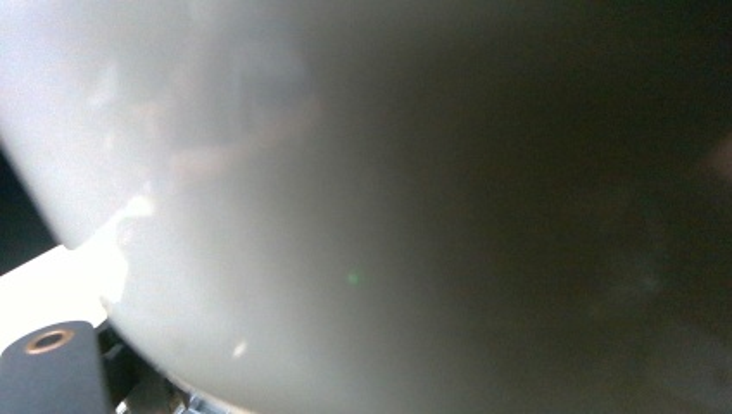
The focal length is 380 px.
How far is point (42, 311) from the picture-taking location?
37.8 cm

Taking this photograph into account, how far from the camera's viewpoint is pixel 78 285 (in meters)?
0.41

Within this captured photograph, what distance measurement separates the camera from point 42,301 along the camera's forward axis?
0.39 metres
